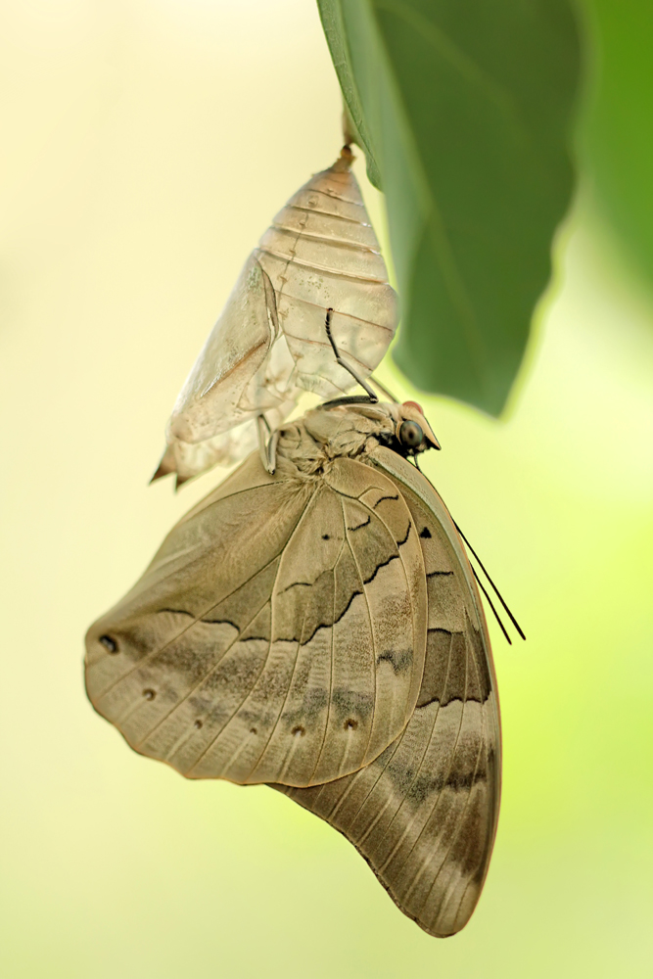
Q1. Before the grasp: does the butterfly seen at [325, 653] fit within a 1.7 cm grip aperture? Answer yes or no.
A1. no

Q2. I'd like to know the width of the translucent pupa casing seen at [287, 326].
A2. 1.6 cm

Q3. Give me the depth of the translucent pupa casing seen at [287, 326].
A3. 9.2 cm

